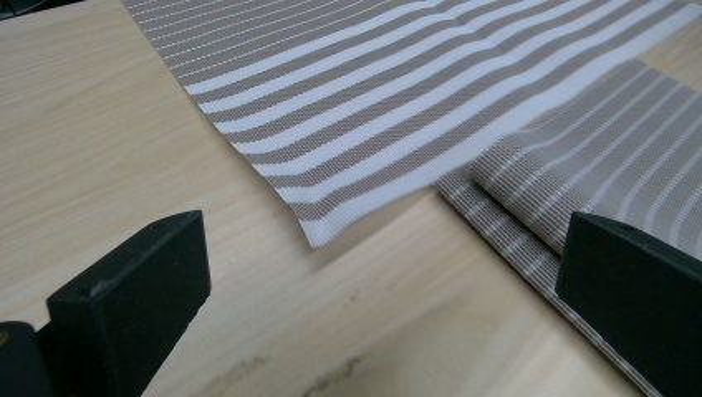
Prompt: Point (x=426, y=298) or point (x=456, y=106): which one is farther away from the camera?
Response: point (x=456, y=106)

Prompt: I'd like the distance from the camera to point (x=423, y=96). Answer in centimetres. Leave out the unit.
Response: 24.6

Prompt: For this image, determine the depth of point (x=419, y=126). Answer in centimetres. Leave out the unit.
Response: 23.0

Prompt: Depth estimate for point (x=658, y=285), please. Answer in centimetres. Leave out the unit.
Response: 6.6

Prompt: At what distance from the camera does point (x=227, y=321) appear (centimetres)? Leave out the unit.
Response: 15.7

